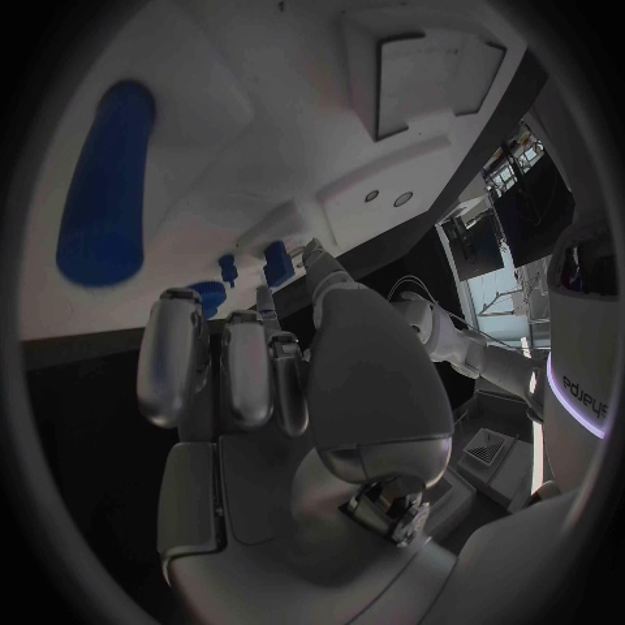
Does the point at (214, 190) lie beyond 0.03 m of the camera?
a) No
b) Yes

b

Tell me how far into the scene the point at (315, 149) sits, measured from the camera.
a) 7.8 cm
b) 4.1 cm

a

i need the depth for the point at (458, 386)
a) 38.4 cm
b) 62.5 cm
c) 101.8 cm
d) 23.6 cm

c

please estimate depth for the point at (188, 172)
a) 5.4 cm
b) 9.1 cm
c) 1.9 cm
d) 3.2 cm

a

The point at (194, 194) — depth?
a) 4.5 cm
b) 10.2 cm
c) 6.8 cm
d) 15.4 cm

c

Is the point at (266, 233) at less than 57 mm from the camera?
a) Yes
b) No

b

